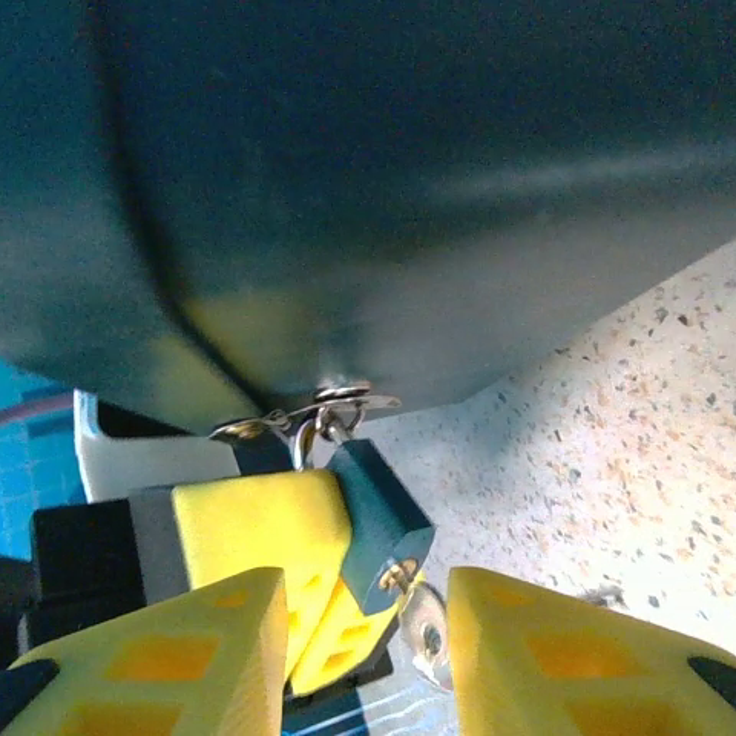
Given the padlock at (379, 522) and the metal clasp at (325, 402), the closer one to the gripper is the padlock.
